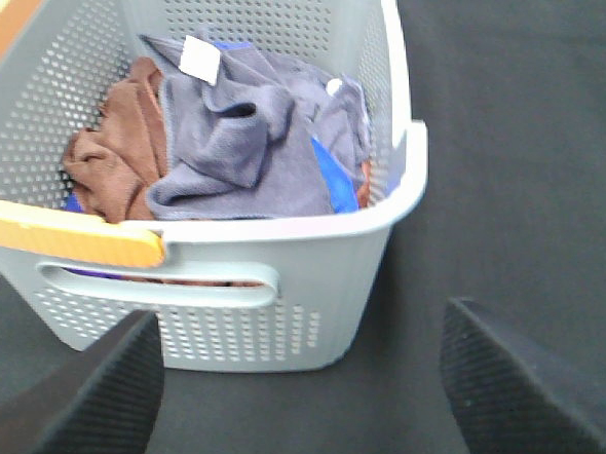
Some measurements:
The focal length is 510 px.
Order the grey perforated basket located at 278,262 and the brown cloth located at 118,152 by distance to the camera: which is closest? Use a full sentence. In the comparison between the grey perforated basket located at 278,262 and the brown cloth located at 118,152, the closer to the camera is the grey perforated basket.
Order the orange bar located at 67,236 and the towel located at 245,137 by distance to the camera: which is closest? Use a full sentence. In the comparison between the orange bar located at 67,236 and the towel located at 245,137, the closer to the camera is the orange bar.
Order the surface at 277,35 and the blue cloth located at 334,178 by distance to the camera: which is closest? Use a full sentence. In the comparison between the surface at 277,35 and the blue cloth located at 334,178, the closer to the camera is the blue cloth located at 334,178.
